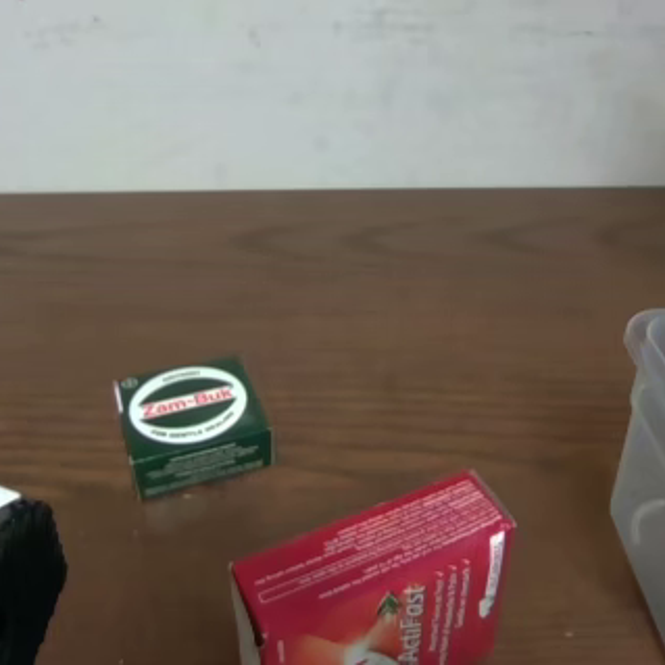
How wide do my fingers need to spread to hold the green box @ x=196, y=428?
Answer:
63 millimetres
